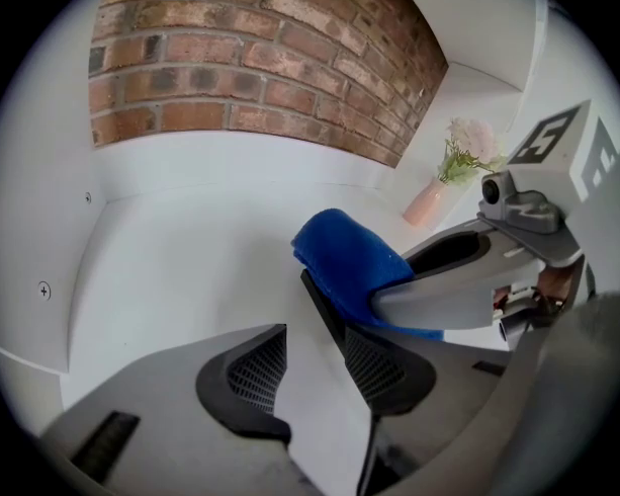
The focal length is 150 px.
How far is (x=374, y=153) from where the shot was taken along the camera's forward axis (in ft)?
1.48

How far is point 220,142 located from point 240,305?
223 mm

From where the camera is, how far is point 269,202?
219mm

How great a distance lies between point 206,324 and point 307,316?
82 mm

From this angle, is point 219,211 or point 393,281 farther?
point 219,211

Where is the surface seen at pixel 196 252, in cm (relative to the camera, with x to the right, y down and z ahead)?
(-11.1, 0.5, 13.0)

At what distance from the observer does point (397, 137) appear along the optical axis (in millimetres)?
439

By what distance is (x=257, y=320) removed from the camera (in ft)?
0.37

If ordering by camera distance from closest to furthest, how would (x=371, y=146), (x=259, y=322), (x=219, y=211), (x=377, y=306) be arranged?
(x=377, y=306)
(x=259, y=322)
(x=219, y=211)
(x=371, y=146)

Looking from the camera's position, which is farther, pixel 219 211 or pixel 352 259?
pixel 219 211

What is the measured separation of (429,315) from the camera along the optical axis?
0.198 ft

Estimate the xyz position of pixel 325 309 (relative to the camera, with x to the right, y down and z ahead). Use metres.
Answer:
(0.013, 0.052, 0.124)

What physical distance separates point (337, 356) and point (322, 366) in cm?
1.6

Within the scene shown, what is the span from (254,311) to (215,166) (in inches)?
8.61

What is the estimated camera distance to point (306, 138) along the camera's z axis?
0.31 m

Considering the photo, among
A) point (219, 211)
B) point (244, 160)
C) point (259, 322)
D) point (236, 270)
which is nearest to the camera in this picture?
point (259, 322)

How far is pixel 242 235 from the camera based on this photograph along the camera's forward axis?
16.3 centimetres

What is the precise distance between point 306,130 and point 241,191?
22.2cm

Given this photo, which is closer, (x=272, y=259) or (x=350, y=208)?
(x=272, y=259)

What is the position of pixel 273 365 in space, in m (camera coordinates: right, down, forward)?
(-0.027, 0.085, 0.093)

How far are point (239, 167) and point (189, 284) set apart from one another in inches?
7.74

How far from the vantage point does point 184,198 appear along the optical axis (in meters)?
0.17

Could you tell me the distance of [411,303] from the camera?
0.07 metres
